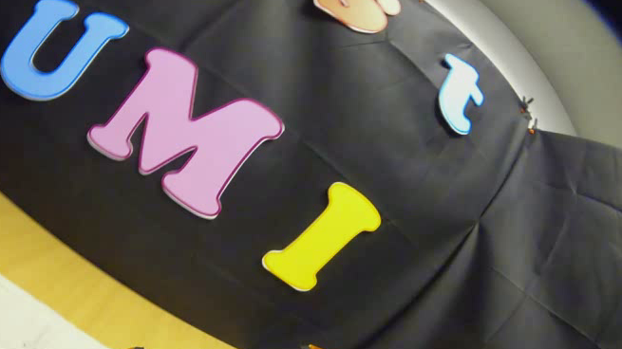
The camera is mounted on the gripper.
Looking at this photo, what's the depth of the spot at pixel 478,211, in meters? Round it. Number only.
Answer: 0.88
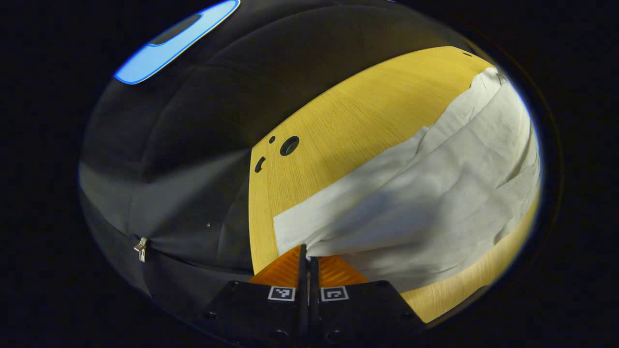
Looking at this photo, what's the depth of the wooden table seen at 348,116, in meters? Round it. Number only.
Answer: 0.27
